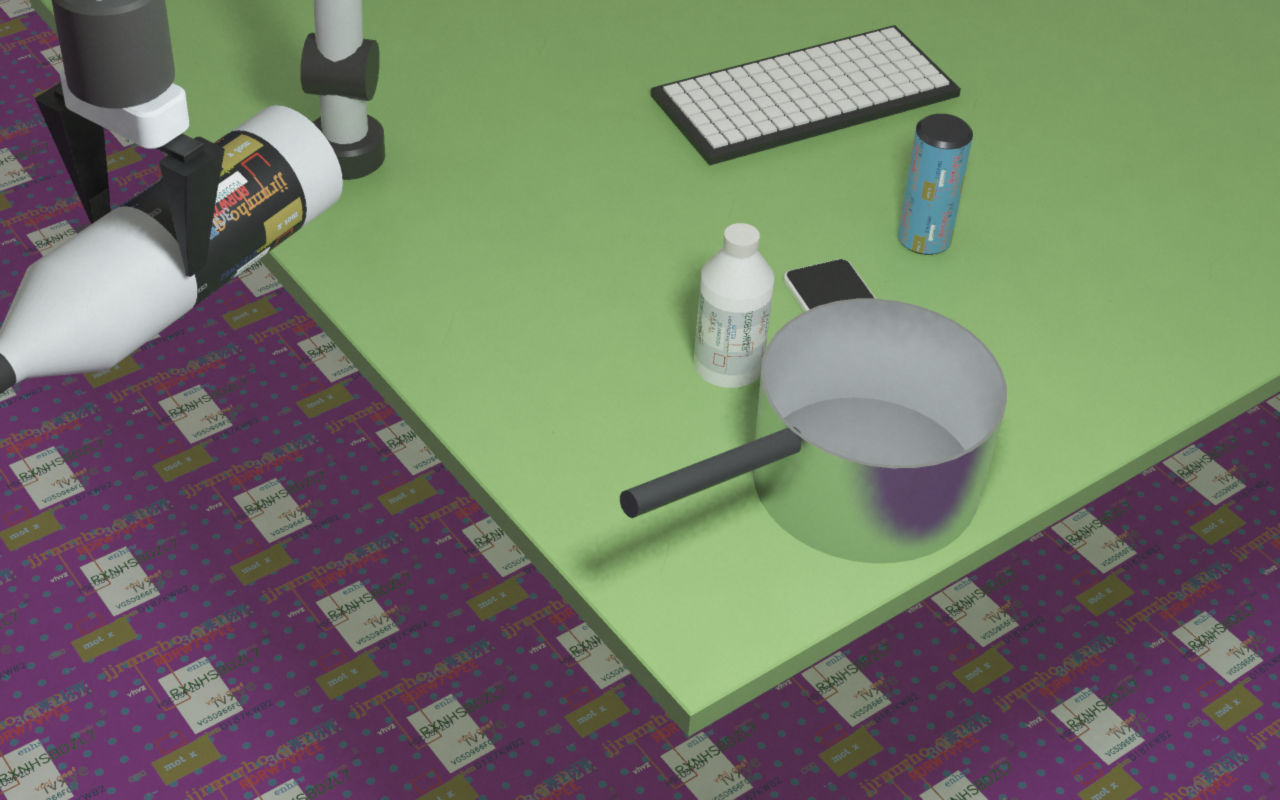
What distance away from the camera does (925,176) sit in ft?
6.019

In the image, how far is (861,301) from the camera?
1671 millimetres

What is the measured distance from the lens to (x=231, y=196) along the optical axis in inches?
55.43

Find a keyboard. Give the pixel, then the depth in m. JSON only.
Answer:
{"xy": [803, 94], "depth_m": 2.053}

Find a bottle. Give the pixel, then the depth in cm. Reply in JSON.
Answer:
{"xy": [734, 310], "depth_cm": 169.1}

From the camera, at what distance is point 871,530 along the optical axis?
5.197 feet

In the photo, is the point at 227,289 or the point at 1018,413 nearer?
the point at 1018,413

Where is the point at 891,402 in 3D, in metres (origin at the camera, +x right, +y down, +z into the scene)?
(0.222, 0.002, 1.744)

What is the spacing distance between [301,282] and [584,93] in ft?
1.335

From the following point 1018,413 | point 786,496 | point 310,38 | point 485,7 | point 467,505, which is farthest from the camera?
point 467,505

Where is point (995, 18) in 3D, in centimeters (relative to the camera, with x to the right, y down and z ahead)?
(39.7, -42.6, 220.4)

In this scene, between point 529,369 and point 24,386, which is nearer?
point 529,369

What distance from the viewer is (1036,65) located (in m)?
2.141

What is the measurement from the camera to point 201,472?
2.843 meters

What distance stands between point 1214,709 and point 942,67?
3.312ft

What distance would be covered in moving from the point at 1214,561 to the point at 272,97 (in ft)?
4.997

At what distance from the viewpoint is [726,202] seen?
76.55 inches

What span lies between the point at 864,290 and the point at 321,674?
1080 millimetres

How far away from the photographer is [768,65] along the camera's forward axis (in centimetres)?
208.8
